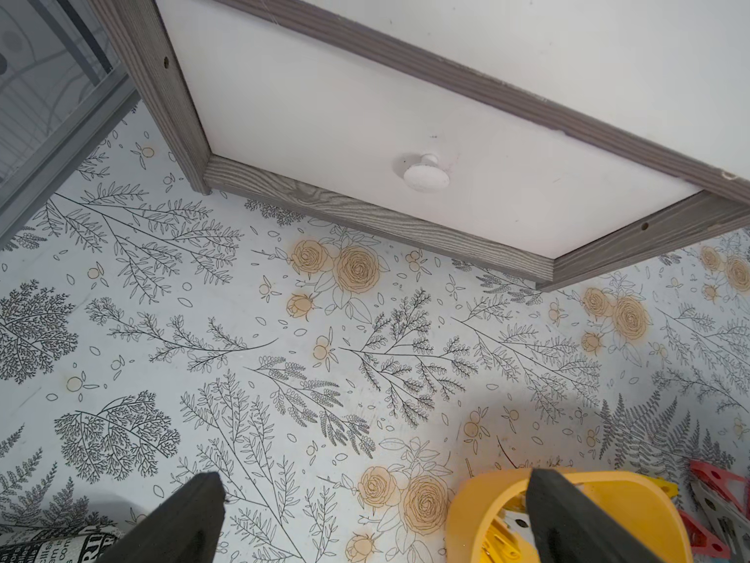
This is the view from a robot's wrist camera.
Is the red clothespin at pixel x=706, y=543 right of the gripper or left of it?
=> That's right.
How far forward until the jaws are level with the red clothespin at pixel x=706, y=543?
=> 10.4cm or so.
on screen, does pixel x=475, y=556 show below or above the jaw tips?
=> Pixel x=475, y=556 appears below the jaw tips in the photo.
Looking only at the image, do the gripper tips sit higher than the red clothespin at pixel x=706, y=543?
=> Yes.
